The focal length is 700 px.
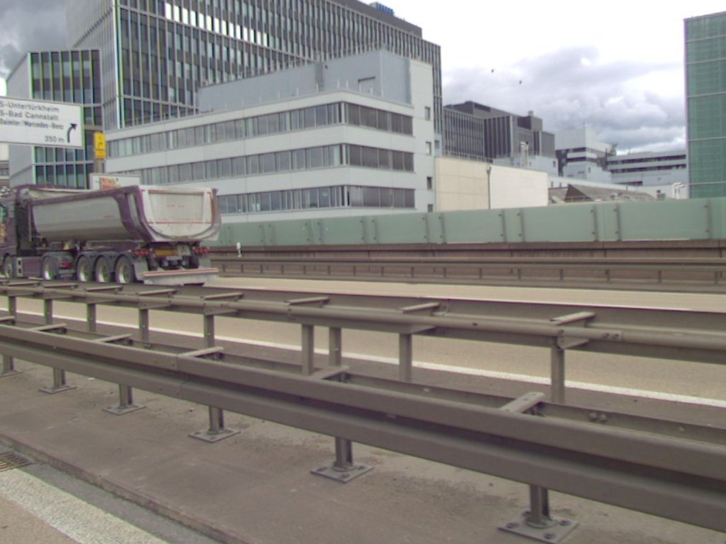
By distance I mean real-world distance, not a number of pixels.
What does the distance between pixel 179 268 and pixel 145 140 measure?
6518 centimetres

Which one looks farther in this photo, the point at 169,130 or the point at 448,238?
the point at 169,130

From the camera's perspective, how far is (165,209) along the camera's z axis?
60.2ft

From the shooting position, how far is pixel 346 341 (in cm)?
883

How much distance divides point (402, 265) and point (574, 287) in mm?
6309

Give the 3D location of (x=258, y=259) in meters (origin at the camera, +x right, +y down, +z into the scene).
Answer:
(-4.09, -0.49, 27.72)

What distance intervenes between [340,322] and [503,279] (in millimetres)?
14871

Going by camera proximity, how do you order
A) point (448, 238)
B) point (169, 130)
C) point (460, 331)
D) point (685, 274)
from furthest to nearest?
1. point (169, 130)
2. point (448, 238)
3. point (685, 274)
4. point (460, 331)

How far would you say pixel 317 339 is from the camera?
8.99 meters

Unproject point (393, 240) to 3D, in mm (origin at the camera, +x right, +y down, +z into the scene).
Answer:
(1079, -1044, 24368)

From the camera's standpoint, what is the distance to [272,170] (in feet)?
222

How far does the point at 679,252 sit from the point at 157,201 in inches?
532

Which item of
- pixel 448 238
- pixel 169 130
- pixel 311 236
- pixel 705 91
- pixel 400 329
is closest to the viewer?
pixel 400 329

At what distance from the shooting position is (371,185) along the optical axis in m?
66.1

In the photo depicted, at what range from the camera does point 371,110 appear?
66.0 meters

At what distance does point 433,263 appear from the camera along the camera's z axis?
21787 millimetres

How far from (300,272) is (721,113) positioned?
99.7 feet

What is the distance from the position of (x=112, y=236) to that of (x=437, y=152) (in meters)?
58.4

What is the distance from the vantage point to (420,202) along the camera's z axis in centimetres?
7361

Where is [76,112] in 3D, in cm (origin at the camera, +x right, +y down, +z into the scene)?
(-1585, -861, 3905)

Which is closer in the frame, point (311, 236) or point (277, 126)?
point (311, 236)

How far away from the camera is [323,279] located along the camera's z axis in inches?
960
